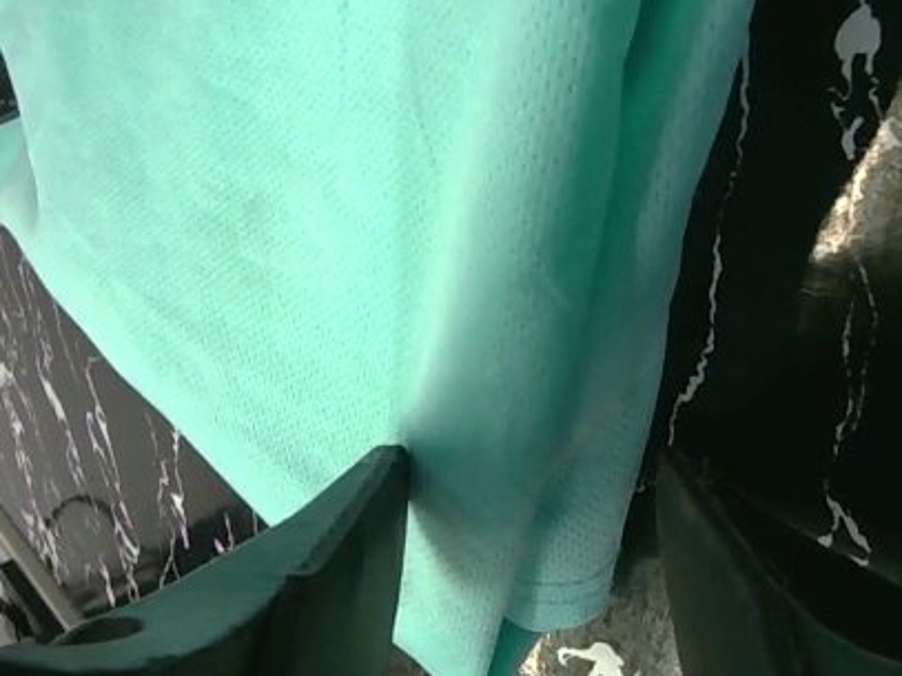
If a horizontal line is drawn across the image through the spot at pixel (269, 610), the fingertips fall above it.
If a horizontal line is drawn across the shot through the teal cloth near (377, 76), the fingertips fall below it.
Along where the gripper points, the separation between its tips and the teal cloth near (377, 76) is 4.7 centimetres.
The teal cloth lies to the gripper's left.
